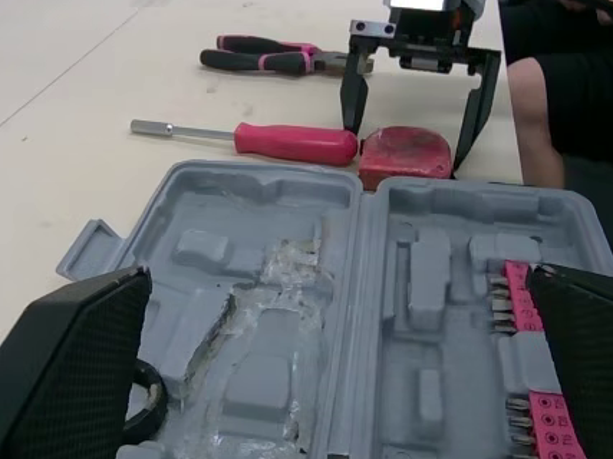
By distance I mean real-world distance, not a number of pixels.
Q: Based on this photo, what's the distance between pixel x=366, y=218 and pixel x=480, y=152?
A: ~13.1 cm.
Q: Report the depth value at pixel x=366, y=218.
A: ~31.1 cm.
Q: Tell me which of pixel x=491, y=406 and pixel x=563, y=195 sits nearer to the lens.
A: Pixel x=491, y=406.
Q: distance between pixel x=563, y=195 and pixel x=355, y=158?
A: ~13.7 cm.
Q: In terms of distance to the camera, which is greater: pixel x=243, y=304 or pixel x=375, y=200?
A: Pixel x=375, y=200.
Q: Depth of pixel x=355, y=158 from the viewer?
A: ~39.4 cm.
Q: Depth of pixel x=480, y=152 from the viewer?
A: ~39.5 cm.
Q: How far is pixel x=375, y=200 away from pixel x=243, y=304?
A: ~9.9 cm.
